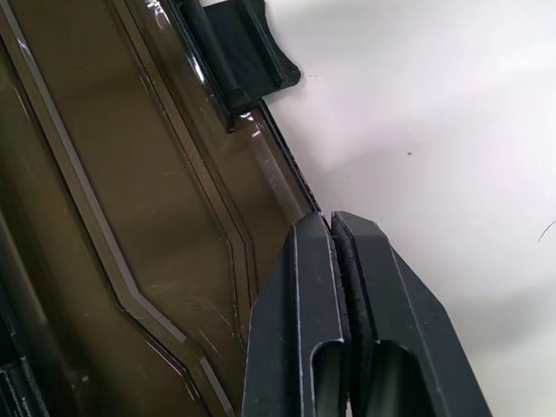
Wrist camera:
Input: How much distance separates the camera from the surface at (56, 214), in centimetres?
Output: 10.0 centimetres
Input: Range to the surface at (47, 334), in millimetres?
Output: 93 millimetres
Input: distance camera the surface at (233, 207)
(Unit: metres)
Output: 0.105 metres
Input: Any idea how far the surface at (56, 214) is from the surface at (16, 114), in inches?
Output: 1.2 inches
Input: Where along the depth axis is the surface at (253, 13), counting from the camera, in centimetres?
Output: 11.4 centimetres
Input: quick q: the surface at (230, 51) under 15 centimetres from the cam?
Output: yes
